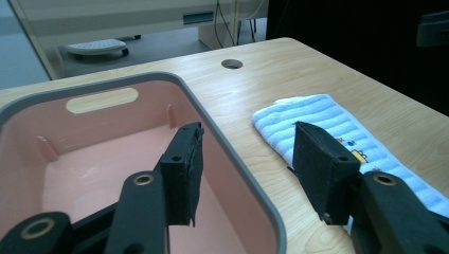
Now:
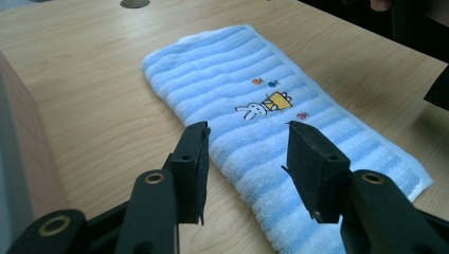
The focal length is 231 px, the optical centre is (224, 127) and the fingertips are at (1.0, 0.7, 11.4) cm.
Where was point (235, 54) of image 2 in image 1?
[319, 116]
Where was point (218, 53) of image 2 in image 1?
[307, 114]
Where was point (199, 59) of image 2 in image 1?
[294, 118]
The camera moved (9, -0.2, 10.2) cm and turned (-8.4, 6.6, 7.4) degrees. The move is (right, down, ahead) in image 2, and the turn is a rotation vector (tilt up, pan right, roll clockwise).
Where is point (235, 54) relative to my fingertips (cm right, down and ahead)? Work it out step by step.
Match in image 1: (319, 116)
Lens distortion: small
Corrected for the turn = (319, 116) rotated by (8.4, -6.6, -7.4) degrees = (287, 72)
Parallax in x = 287 − 235 = 52 px
Pixels from centre = 287 − 224 = 63 px
Depth = (focal length × move right − pixels from centre × move ahead) / parallax = (231 × 9 − 63 × 10.2) / 52 = (2079 − 642.6) / 52 = 1436.4 / 52 = 27.6 cm
Right of the camera = (x − centre x) × depth / focal length = (235 − 224) × 27.6 / 231 = 1.3 cm
Down from the camera = (y − centre y) × depth / focal length = (54 − 127) × 27.6 / 231 = -8.7 cm
Offset = (right, down, depth) − fingertips = (1.3, -8.7, 27.6) − (1.0, 0.7, 11.4) = (0.3, -9.4, 16.2) cm
Would the fingertips close on that exact spot? no
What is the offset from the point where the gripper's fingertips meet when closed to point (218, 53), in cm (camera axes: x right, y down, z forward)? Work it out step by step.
Match in image 1: (307, 114)
Lens distortion: small
Corrected for the turn = (307, 114) rotated by (8.4, -6.6, -7.4) degrees = (275, 72)
Parallax in x = 275 − 218 = 57 px
Pixels from centre = 275 − 224 = 51 px
Depth = (focal length × move right − pixels from centre × move ahead) / parallax = (231 × 9 − 51 × 10.2) / 57 = (2079 − 520.2) / 57 = 1558.8 / 57 = 27.3 cm
Right of the camera = (x − centre x) × depth / focal length = (218 − 224) × 27.3 / 231 = -0.7 cm
Down from the camera = (y − centre y) × depth / focal length = (53 − 127) × 27.3 / 231 = -8.7 cm
Offset = (right, down, depth) − fingertips = (-0.7, -8.7, 27.3) − (1.0, 0.7, 11.4) = (-1.7, -9.4, 15.9) cm
Would the fingertips close on that exact spot? no
